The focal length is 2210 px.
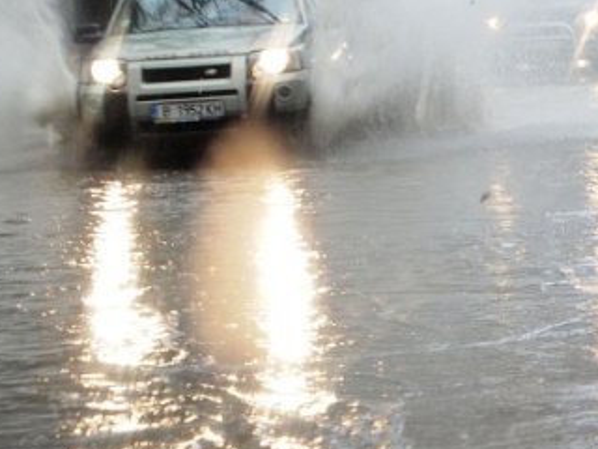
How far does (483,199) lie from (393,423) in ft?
23.9

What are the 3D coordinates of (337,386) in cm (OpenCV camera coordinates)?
(13, 56, 764)

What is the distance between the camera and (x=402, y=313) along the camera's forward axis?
30.4 feet

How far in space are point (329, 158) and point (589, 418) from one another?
11.6m

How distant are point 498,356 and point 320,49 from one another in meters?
11.4

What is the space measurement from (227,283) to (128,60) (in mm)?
8363

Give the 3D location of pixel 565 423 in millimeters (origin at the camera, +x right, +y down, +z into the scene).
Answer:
(832, 622, 6877)

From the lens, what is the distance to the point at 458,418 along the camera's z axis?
7.00 meters

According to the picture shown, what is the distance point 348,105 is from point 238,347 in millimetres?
11850

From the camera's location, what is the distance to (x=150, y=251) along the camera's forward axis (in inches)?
471

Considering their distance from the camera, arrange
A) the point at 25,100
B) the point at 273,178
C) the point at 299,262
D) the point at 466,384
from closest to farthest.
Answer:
the point at 466,384, the point at 299,262, the point at 273,178, the point at 25,100

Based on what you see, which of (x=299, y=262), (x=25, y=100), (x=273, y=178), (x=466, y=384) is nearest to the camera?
(x=466, y=384)

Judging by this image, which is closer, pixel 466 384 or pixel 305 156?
pixel 466 384

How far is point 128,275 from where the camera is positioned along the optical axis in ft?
35.8

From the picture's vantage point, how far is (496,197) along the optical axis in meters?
14.2

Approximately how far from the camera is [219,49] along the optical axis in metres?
18.5

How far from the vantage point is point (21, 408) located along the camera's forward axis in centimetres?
743

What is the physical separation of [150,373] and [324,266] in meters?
2.96

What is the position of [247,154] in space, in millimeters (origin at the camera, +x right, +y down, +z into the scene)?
(-447, -610, 19202)

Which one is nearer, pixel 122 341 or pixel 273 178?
pixel 122 341

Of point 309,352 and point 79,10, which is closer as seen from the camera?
point 309,352

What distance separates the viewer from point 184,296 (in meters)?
10.0

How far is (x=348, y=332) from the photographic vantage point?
8.85 meters
